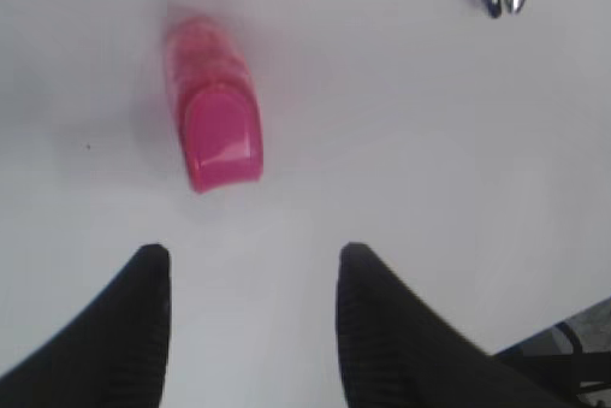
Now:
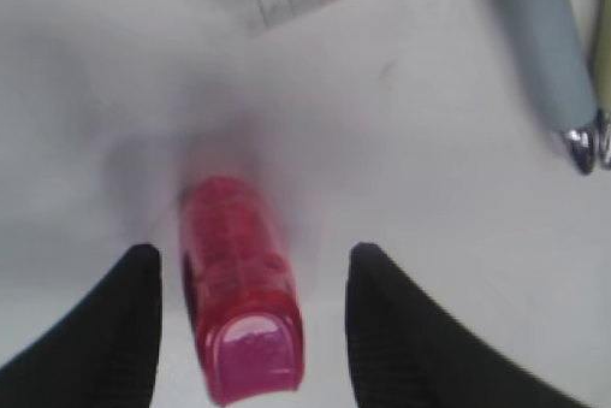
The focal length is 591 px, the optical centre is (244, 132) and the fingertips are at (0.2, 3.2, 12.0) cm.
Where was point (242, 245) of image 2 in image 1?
[210, 52]
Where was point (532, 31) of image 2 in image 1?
out of view
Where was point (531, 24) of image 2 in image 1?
out of view
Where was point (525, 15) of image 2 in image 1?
out of view
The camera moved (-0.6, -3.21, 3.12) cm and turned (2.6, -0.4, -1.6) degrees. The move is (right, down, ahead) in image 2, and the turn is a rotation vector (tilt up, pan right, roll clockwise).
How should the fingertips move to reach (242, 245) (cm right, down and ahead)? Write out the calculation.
Match in image 1: (210, 52)
Lens distortion: small
Corrected for the turn = (210, 52) rotated by (-2.6, 0.4, 1.6) degrees = (216, 78)
Parallax in y = 78 - 245 = -167 px
Pixels from centre = 78 - 132 = -54 px
Depth = (focal length * move down - pixels from centre * move ahead) / parallax = (591 * (-3.21) - (-54) * 3.12) / (-167) = (-1897.11 - (-168.48)) / (-167) = -1728.63 / (-167) = 10.4 cm
Right of the camera = (x - centre x) * depth / focal length = (242 - 244) * 10.4 / 591 = 0.0 cm
Down from the camera = (y - centre y) * depth / focal length = (245 - 132) * 10.4 / 591 = 2.0 cm
Offset = (right, down, depth) - fingertips = (0.0, 2.0, 10.4) - (0.2, 3.2, 12.0) = (-0.2, -1.2, -1.6) cm
Between the fingers? maybe
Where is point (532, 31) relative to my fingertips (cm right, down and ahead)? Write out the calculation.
Match in image 1: out of view, so can't triangulate
Estimated depth: about 11.4 cm
Right of the camera = (x - centre x) * depth / focal length = (532 - 244) * 11.4 / 591 = 5.6 cm
Down from the camera = (y - centre y) * depth / focal length = (31 - 132) * 11.4 / 591 = -1.9 cm
Offset = (right, down, depth) - fingertips = (5.6, -1.9, 11.4) - (0.2, 3.2, 12.0) = (5.4, -5.1, -0.6) cm
Between the fingers? no
